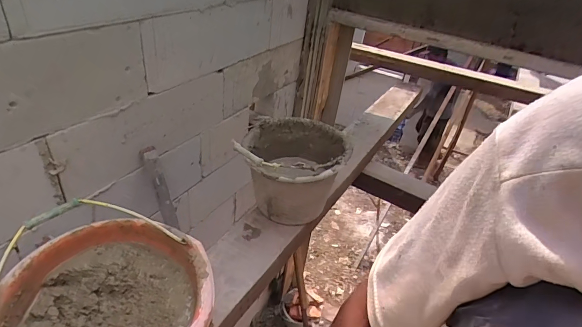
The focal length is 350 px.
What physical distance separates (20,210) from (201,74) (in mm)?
573

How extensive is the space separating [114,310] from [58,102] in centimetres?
45.8

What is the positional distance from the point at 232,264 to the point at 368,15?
1.22 m

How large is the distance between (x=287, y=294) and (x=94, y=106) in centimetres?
200.5

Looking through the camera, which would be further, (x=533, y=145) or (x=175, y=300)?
(x=175, y=300)

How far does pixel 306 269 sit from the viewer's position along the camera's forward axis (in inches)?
112.40

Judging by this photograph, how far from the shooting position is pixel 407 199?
4.152 ft

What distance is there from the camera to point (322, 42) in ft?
5.27

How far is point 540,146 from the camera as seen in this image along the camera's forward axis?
0.20 meters

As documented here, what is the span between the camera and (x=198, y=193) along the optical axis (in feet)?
4.20

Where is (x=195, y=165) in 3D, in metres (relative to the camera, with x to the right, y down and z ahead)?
(-0.332, 0.007, 1.231)

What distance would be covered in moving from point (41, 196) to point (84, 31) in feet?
1.21

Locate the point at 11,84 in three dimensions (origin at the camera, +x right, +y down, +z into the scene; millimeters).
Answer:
(-511, -144, 645)

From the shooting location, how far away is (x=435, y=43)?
1.58 metres

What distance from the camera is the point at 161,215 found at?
1085 mm

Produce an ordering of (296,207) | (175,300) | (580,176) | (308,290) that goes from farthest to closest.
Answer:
(308,290), (296,207), (175,300), (580,176)

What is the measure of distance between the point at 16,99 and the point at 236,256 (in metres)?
0.54

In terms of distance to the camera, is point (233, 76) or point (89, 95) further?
point (233, 76)

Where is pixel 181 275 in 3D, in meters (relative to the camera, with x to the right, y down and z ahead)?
(-0.174, 0.179, 0.562)

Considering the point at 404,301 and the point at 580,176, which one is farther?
the point at 404,301

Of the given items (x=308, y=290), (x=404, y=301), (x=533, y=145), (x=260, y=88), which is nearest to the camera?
(x=533, y=145)

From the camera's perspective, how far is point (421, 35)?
1.52 metres

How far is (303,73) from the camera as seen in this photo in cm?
164.1
